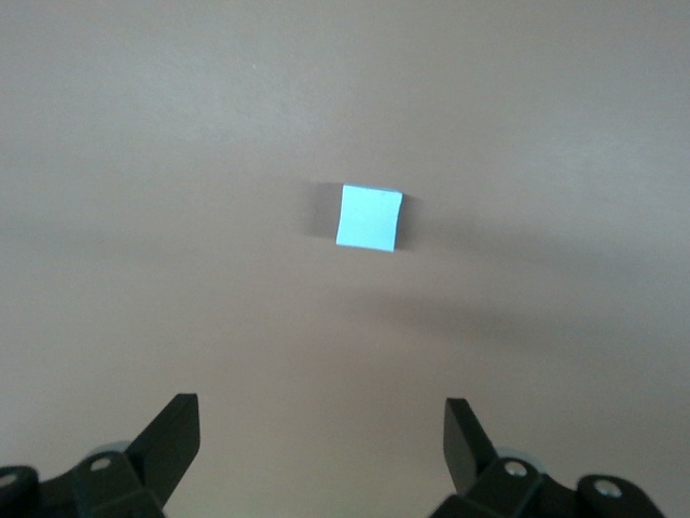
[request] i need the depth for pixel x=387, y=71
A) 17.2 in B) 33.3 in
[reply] A)
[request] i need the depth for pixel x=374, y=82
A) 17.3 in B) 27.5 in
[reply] A)
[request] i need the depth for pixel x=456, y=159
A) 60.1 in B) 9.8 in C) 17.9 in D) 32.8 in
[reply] C)
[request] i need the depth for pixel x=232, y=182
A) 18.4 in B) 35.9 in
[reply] A)
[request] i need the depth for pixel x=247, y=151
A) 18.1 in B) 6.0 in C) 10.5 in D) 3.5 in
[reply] A)
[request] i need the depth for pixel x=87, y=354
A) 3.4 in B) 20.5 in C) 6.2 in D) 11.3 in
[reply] B)
